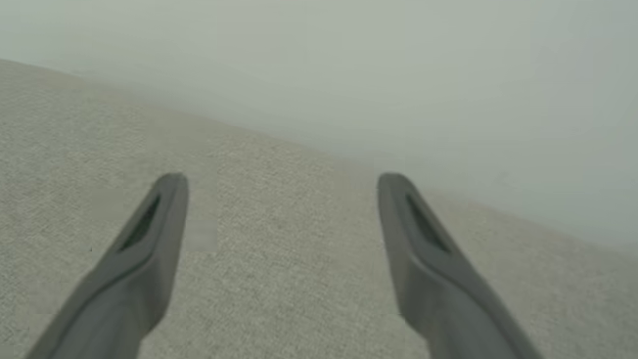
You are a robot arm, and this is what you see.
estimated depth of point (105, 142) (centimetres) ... 36.8
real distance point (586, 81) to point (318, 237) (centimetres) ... 29.4
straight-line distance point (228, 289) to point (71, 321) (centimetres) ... 18.8
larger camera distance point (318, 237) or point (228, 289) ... point (318, 237)
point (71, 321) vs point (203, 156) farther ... point (203, 156)
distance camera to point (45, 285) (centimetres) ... 24.1
